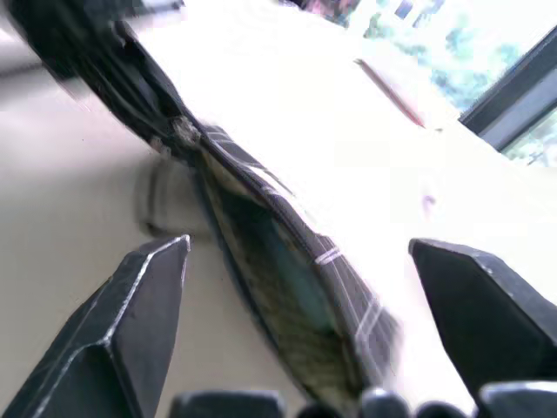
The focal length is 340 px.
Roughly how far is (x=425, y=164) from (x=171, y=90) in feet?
1.200

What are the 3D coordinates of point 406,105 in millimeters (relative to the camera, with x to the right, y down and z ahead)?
(205, -160, 528)

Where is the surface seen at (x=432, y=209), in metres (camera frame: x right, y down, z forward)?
(0.161, 0.000, 0.349)

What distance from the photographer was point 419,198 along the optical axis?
0.355 metres

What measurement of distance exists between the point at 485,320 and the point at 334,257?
0.058 metres

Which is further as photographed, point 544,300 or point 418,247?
point 418,247

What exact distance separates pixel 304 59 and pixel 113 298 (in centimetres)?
50.0

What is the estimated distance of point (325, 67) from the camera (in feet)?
1.705

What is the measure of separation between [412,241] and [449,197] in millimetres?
320

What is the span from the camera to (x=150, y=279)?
0.073 m

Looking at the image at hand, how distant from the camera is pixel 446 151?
500mm

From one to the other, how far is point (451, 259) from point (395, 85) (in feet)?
1.690

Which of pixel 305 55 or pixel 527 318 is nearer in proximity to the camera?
pixel 527 318

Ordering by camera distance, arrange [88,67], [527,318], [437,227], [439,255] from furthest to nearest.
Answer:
[437,227], [88,67], [439,255], [527,318]

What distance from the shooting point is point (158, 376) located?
73mm

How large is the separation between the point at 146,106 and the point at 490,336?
0.148 metres

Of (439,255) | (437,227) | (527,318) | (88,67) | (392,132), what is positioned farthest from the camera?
(392,132)

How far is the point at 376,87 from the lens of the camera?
0.563 m

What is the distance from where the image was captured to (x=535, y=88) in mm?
816

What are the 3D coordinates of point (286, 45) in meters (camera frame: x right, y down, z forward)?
(0.018, -0.241, 0.503)

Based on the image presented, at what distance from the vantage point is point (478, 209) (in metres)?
0.391

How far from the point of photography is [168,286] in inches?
3.28
